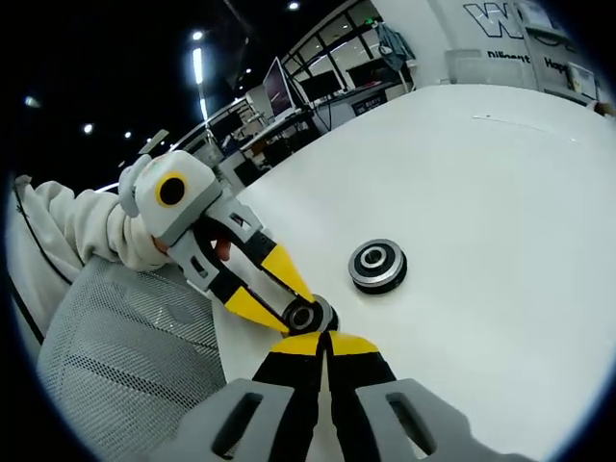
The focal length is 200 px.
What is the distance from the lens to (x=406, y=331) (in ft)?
0.365

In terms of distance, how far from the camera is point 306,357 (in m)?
0.075

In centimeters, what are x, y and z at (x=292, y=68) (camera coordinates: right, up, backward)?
(-58.5, 390.6, -354.8)

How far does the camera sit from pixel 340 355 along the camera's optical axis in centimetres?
8.0

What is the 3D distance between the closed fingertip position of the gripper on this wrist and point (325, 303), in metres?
0.019

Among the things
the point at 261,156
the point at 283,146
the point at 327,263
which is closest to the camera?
the point at 327,263

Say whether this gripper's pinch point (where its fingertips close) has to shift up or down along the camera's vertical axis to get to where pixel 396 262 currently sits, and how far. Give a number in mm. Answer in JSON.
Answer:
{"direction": "up", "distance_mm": 44}

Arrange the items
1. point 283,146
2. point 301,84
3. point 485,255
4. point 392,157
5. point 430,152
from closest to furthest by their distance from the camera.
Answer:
point 485,255
point 430,152
point 392,157
point 301,84
point 283,146

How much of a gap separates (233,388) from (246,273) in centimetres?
20.7

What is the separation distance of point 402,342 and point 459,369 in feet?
0.140

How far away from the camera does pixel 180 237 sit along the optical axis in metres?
0.148

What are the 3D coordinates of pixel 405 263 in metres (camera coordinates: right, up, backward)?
(0.064, -0.019, -0.138)

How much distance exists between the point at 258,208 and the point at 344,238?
0.243 meters

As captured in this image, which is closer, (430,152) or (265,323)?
(265,323)

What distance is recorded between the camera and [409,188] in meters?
0.215

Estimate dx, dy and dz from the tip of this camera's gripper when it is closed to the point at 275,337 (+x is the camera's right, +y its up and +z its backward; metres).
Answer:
(-0.039, -0.023, -0.030)

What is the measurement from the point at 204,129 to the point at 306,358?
6216 mm

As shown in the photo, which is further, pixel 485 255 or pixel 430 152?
pixel 430 152

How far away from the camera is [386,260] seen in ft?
0.448

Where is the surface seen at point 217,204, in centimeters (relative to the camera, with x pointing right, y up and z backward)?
(-8.8, 2.8, -16.3)

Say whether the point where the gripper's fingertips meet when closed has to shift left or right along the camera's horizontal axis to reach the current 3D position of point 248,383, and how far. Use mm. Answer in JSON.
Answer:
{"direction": "left", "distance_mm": 27}

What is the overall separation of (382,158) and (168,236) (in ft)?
1.008

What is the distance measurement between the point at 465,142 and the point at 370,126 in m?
0.306

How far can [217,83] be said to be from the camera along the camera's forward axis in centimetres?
316.4

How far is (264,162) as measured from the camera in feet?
12.050

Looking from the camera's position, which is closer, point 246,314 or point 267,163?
point 246,314

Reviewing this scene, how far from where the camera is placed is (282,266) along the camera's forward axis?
0.471ft
